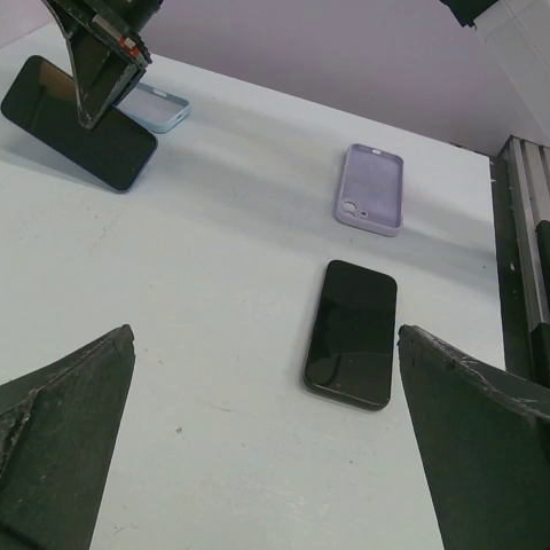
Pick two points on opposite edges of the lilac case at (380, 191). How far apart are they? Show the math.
Real size ≈ 7.4 cm
Edges: (341, 183), (402, 196)
Size in the image = √((402 - 341)² + (196 - 183)²) = 62 px
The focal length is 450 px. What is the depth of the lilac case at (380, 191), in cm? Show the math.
Depth = focal length · real size / size in the image = 450 · 7.4 / 62 = 53.7 cm
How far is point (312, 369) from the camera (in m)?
0.359
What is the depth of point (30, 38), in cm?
65.1
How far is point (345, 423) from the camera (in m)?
0.342
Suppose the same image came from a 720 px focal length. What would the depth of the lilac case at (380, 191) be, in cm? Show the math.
Depth = focal length · real size / size in the image = 720 · 7.4 / 62 = 85.9 cm
